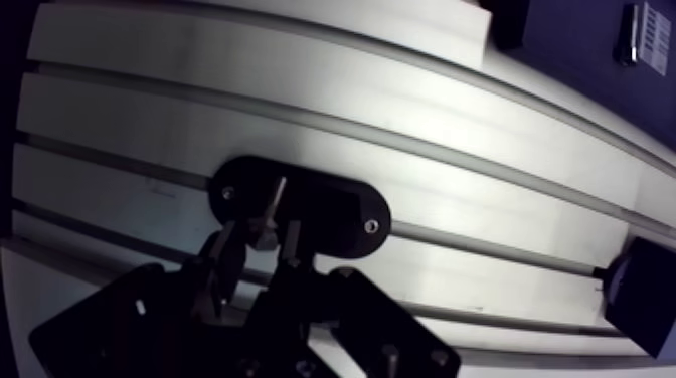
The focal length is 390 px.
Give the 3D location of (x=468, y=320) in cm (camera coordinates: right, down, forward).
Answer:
(9.4, 8.5, 24.9)

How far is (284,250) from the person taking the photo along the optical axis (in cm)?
14.8

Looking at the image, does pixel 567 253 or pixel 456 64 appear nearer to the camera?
pixel 456 64

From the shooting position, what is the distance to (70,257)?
22.0 centimetres

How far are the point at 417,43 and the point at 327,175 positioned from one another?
0.092 m

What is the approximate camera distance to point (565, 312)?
249 mm

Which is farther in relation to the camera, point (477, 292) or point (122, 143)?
point (477, 292)

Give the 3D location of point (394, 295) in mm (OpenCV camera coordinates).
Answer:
(38, 60, 236)

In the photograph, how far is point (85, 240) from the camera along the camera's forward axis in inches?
8.65

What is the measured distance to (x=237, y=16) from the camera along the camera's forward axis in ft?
0.660

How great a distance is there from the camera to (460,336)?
0.248 m

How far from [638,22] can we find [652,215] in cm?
15.5

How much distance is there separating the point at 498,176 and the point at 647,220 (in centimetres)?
16.2

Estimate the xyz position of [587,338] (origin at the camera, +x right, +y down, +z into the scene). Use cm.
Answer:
(21.6, 11.8, 25.9)

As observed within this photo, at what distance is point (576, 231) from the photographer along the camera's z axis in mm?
235

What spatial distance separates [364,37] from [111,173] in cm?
17.4

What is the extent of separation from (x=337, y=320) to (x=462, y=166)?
0.462ft

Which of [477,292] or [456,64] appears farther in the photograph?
[477,292]

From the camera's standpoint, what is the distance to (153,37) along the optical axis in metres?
0.195

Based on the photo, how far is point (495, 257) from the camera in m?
0.236

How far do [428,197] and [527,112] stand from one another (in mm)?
85
